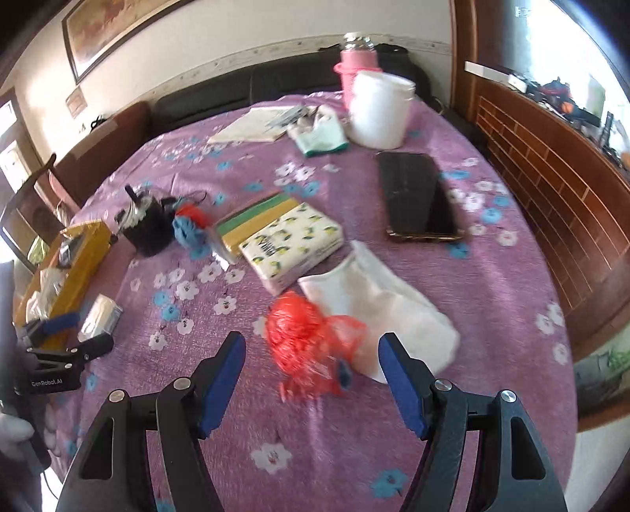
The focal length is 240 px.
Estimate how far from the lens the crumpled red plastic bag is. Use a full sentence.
The distance between the camera and the crumpled red plastic bag comes out to 12.9 cm.

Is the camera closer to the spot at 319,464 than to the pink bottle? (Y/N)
Y

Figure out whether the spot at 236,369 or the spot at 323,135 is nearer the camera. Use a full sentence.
Checking the spot at 323,135 against the spot at 236,369, the one with less depth is the spot at 236,369.

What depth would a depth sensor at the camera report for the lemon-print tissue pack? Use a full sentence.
The distance between the lens and the lemon-print tissue pack is 18.6 cm.

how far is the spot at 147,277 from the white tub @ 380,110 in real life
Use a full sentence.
The white tub @ 380,110 and the spot at 147,277 sit about 34.7 cm from each other.

